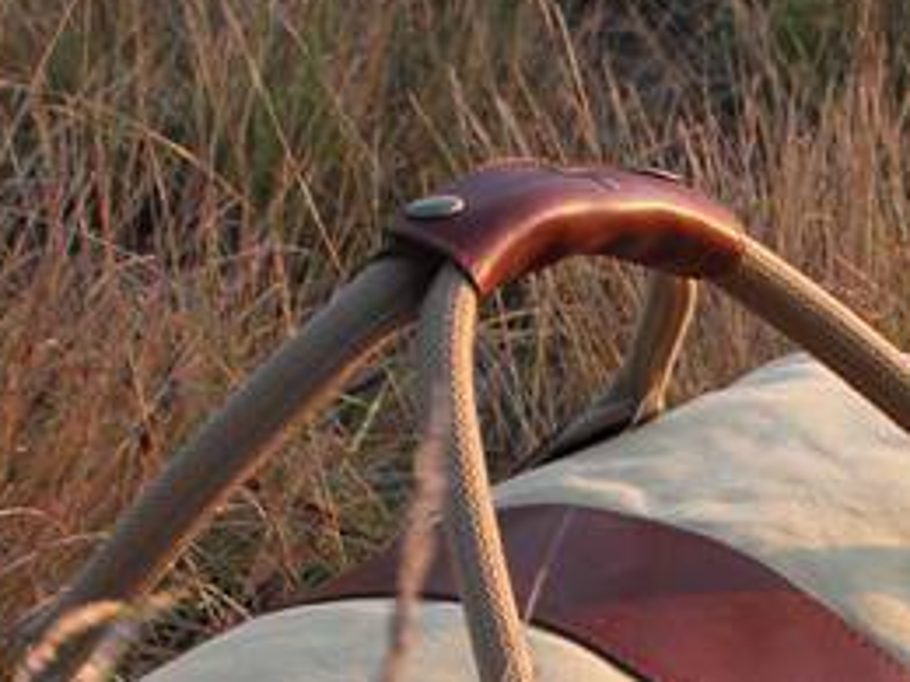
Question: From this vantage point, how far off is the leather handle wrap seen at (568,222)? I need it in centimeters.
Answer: Approximately 147.6 cm.

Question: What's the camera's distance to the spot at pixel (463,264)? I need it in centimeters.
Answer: Approximately 144.1 cm.

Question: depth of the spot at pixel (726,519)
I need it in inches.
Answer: Approximately 61.9 in.

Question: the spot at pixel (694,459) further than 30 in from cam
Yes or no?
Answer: Yes.

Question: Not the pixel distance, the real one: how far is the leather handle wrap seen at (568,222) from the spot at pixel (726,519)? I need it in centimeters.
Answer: Approximately 13.9 cm.

